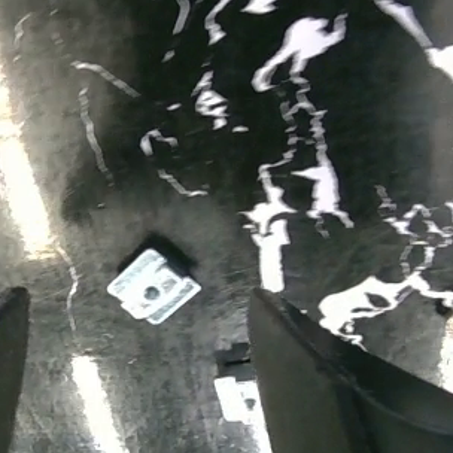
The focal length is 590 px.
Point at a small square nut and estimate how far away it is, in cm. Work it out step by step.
Location: (152, 288)
Endpoints: (130, 264), (175, 310)
Span in pixels = sqrt((175 - 130)^2 + (310 - 264)^2) = 64 px
Real span ≈ 1.9 cm
Distance from the camera = focal length * real span / span in pixels = 590 * 1.9 / 64 = 17.5 cm
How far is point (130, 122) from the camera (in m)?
0.15
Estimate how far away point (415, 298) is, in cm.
16.8
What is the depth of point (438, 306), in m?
0.17
